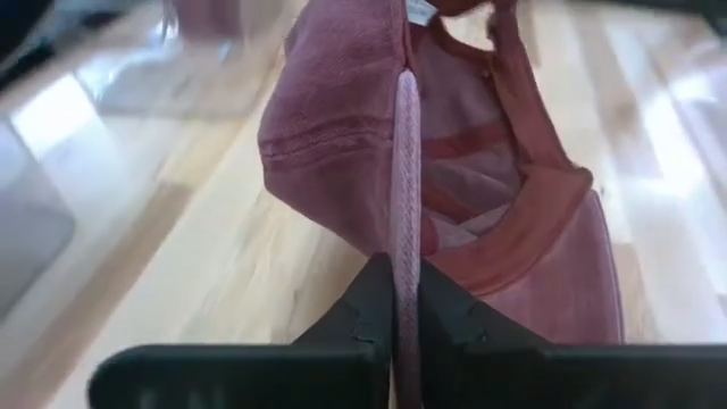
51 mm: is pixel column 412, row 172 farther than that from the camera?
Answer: yep
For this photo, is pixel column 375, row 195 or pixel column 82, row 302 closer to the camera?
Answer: pixel column 375, row 195
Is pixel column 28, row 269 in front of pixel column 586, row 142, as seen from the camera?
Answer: yep
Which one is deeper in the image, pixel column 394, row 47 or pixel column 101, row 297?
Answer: pixel column 101, row 297
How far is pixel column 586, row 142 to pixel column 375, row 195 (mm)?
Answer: 289
